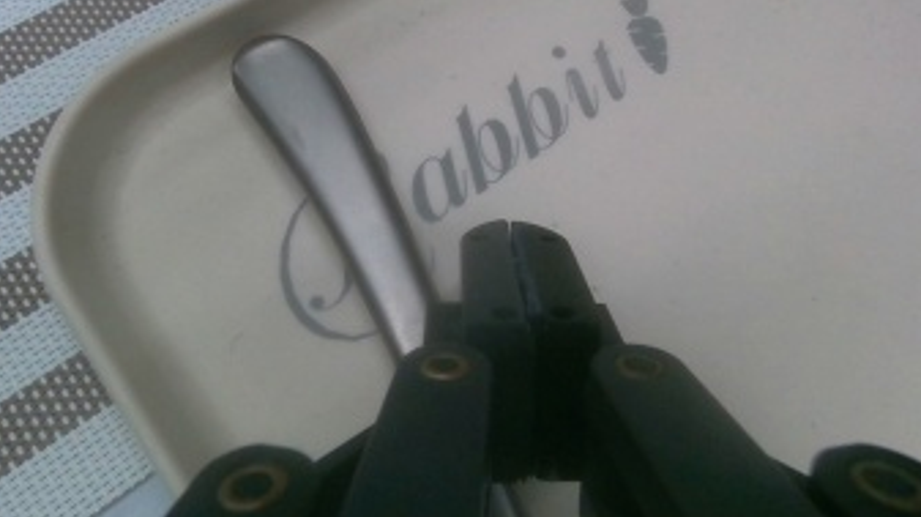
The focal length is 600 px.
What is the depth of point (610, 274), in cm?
11.9
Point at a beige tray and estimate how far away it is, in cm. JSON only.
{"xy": [777, 187], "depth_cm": 12.8}
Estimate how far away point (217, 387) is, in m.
0.106
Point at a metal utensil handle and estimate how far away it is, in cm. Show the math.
Location: (288, 86)
Opposite edges: (317, 205), (381, 167)
Size in pixels = √((381 - 317)² + (205 - 167)²) = 74 px
Physical size ≈ 1.4 cm
Distance = focal length · physical size / size in pixels = 600 · 1.4 / 74 = 11.4 cm
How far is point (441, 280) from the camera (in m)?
0.115
